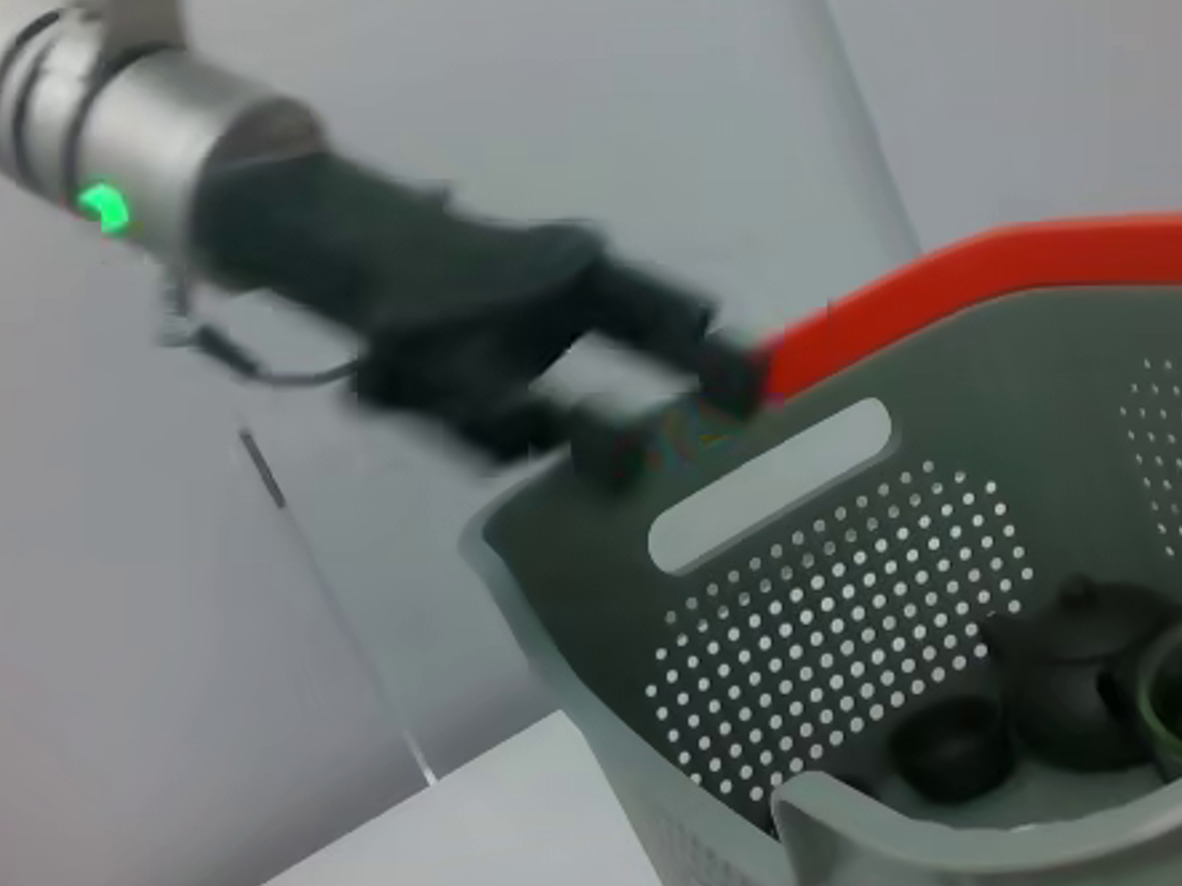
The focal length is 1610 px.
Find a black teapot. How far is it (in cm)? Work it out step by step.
Pixel: (1068, 655)
Edge pixels: (1049, 761), (1092, 580)
Apparent span = √((1092 - 1049)² + (761 - 580)²) = 186 px
True span ≈ 7.0 cm
Depth = focal length × true span / apparent span = 1610 × 7.0 / 186 = 60.6 cm
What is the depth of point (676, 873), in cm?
51.2
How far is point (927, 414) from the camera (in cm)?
62.8
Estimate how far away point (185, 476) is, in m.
0.815
